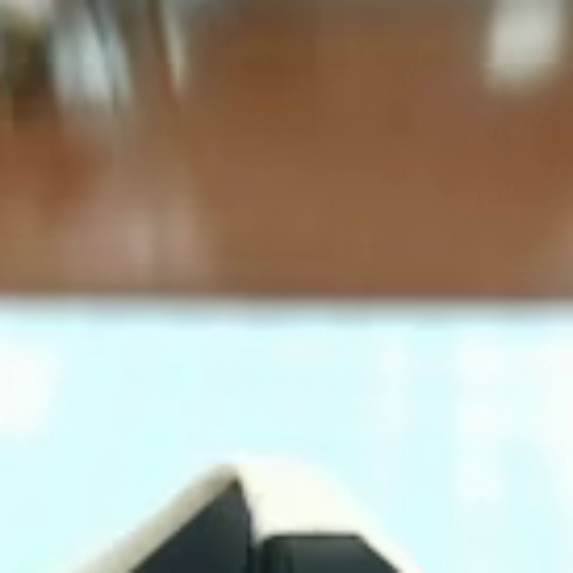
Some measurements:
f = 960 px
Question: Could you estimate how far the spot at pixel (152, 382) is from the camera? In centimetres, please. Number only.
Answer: 88.3

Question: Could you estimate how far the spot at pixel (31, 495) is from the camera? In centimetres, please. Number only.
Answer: 81.3

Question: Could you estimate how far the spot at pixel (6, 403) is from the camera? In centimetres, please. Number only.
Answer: 88.8

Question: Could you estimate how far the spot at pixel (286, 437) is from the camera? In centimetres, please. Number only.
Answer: 82.3

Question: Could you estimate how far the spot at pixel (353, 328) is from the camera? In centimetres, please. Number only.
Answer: 90.4

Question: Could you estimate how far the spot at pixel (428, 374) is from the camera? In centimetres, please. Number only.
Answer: 85.6

